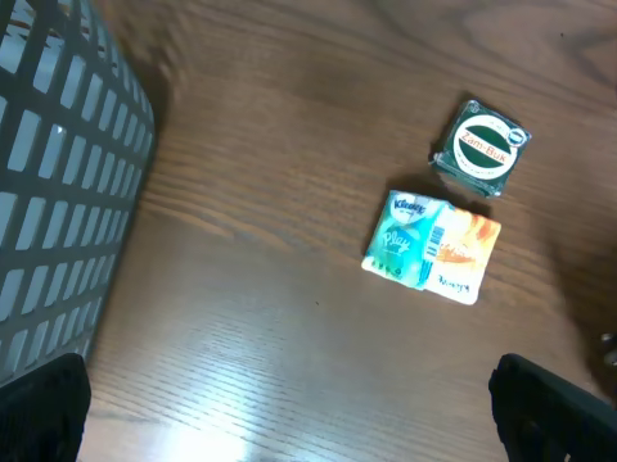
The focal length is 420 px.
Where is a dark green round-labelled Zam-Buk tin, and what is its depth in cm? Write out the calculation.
Position in the image: (486, 140)
Endpoints: (463, 182), (501, 115)
Size in the image = √((501 − 463)² + (182 − 115)²) = 77 px
True size ≈ 6.7 cm
Distance from the camera = focal length × true size ÷ size in the image = 420 × 6.7 ÷ 77 = 36.5 cm
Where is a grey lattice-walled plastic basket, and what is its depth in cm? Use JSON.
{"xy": [13, 117], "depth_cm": 16.9}
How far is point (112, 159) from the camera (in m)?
0.290
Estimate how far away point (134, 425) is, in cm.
37.8
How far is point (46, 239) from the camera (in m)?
0.229
